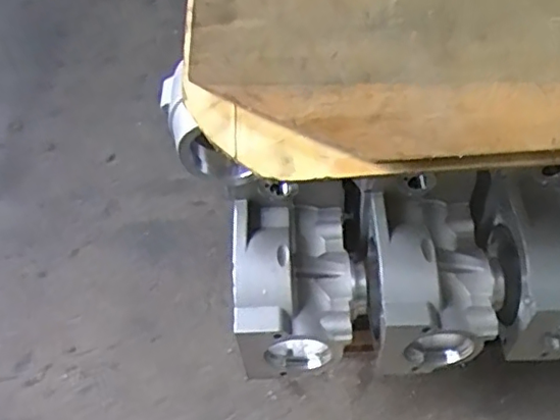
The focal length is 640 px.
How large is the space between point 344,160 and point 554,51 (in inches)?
9.28

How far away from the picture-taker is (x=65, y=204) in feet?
3.810

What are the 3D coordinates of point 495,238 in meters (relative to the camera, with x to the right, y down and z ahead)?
(0.269, 0.035, 0.792)

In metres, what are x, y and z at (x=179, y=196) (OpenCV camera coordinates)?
(-0.178, -0.024, 1.129)

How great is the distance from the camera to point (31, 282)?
3.544ft

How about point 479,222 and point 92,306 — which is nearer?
point 479,222

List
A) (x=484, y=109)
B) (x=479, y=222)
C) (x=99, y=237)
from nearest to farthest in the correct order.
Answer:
1. (x=484, y=109)
2. (x=479, y=222)
3. (x=99, y=237)

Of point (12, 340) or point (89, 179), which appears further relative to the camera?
point (89, 179)

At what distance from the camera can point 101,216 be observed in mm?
1145

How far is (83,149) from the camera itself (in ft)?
3.912

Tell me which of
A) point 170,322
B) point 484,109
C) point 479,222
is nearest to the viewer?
point 484,109

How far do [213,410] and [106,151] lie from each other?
1.714 feet

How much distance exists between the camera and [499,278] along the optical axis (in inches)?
28.52

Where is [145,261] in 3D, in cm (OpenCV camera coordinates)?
(-22.6, 8.7, 107.8)

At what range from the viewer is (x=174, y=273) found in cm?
104.2

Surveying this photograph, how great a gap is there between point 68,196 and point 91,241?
4.22 inches

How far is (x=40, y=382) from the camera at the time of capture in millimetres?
971

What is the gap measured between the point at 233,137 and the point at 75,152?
70.1cm

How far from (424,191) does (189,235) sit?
0.491 m

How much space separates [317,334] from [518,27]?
380 millimetres

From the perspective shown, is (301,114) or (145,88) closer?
(301,114)

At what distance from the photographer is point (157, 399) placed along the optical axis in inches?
37.26

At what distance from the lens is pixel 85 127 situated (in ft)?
3.907
